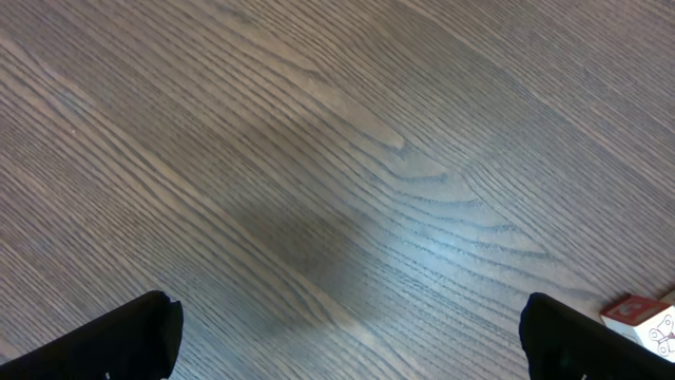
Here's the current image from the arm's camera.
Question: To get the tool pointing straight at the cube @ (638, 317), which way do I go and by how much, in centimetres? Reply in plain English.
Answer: Roughly 19.9 cm to the right and 10.2 cm down.

